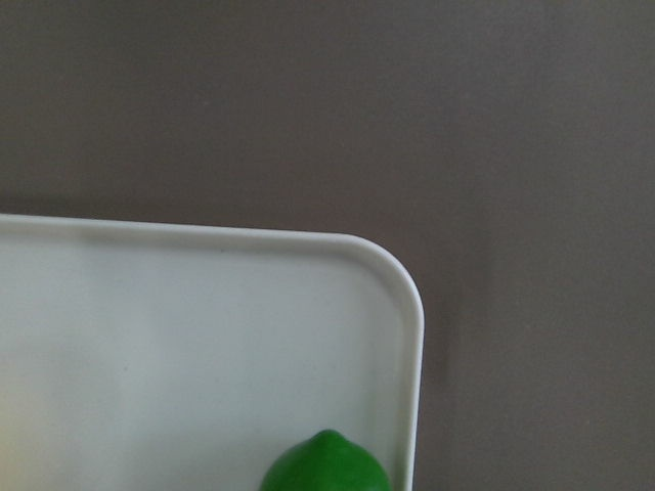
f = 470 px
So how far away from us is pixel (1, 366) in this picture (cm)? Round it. 21 centimeters
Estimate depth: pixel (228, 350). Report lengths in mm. 201 millimeters
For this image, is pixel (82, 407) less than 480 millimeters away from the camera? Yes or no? Yes
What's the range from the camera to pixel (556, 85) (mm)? 186 millimeters
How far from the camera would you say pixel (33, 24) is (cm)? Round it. 20 centimeters
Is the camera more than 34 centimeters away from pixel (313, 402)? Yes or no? No
